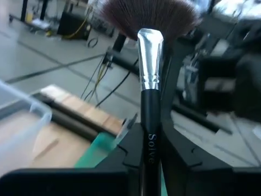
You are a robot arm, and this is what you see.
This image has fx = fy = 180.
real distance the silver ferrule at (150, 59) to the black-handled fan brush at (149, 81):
1.2 cm
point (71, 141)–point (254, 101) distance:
45.6 cm
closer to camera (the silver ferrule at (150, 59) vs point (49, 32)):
the silver ferrule at (150, 59)
